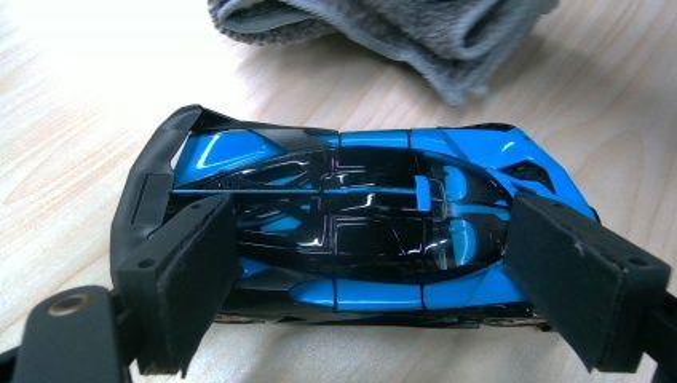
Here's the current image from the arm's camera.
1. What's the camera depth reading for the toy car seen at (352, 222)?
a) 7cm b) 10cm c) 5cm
b)
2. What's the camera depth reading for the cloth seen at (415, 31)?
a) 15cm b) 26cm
a)
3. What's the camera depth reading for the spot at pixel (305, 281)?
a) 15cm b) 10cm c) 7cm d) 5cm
b)
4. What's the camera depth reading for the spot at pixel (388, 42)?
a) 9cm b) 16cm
b)
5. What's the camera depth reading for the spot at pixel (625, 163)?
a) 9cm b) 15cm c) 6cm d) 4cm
b)
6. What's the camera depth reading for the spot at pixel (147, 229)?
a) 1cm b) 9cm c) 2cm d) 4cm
b)
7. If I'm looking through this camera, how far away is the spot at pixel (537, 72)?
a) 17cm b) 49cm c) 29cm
a)
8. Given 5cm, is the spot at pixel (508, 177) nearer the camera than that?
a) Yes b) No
b)
